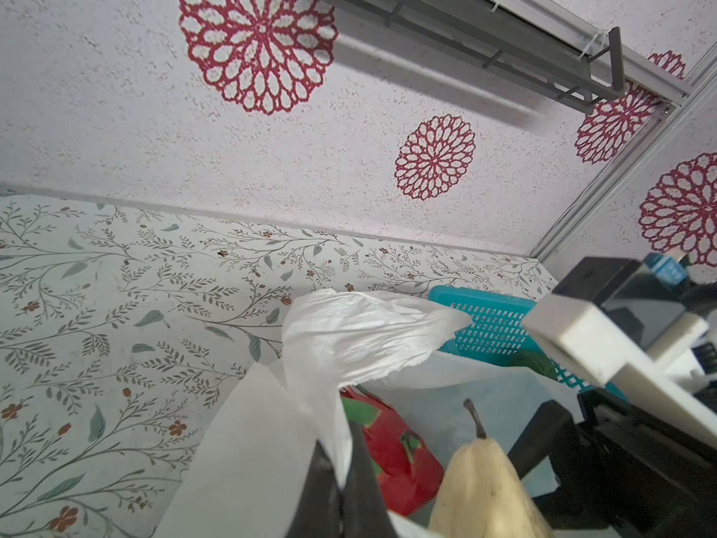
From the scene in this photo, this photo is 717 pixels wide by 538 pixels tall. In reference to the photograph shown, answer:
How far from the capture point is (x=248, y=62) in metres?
0.423

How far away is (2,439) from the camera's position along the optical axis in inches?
9.34

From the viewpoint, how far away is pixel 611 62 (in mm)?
488

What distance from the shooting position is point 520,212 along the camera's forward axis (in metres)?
0.791

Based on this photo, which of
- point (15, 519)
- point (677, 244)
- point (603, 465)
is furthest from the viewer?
point (677, 244)

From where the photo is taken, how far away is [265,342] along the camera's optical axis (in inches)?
15.34

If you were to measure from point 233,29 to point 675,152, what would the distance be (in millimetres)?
884

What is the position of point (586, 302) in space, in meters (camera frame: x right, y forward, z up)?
(0.091, 0.125, -0.013)

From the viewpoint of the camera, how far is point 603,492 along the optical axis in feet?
0.583

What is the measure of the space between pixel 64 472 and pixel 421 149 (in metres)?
0.639

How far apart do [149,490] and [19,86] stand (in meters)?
0.493

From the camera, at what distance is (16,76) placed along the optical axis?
0.358m

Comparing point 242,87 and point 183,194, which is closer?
point 242,87

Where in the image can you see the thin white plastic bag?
[357, 326]

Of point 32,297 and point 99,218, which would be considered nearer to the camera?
point 32,297

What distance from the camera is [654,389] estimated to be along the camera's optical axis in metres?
0.128

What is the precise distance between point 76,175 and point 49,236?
12.4cm

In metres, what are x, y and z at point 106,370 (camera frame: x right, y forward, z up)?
(-0.264, 0.301, -0.099)
